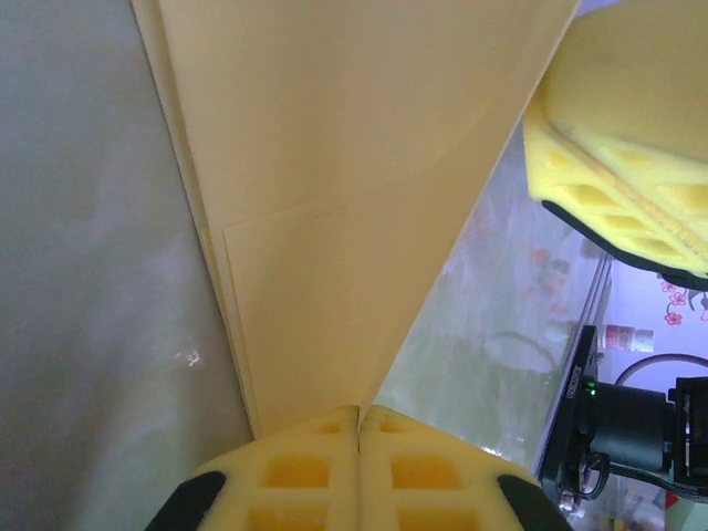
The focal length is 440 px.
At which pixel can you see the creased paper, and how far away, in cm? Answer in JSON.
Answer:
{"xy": [332, 210], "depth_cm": 9.1}

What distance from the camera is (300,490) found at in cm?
6.0

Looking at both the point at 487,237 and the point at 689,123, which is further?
the point at 487,237

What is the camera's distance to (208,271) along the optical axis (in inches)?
2.89

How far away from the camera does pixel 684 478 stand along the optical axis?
30.3cm

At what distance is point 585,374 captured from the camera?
14.93 inches

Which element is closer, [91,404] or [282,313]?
[91,404]

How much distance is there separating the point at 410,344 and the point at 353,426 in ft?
0.189

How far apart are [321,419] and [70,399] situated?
42 mm

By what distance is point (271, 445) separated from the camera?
7.3cm

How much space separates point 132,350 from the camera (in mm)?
63

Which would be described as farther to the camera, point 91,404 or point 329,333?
point 329,333

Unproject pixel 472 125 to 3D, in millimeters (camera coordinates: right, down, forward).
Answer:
(30, -35, 109)

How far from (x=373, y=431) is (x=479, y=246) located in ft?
0.394

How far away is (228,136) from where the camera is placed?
0.072m

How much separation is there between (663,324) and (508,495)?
69.6 cm

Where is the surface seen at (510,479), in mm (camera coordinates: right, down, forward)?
(23, 31, 62)

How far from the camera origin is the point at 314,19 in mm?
83
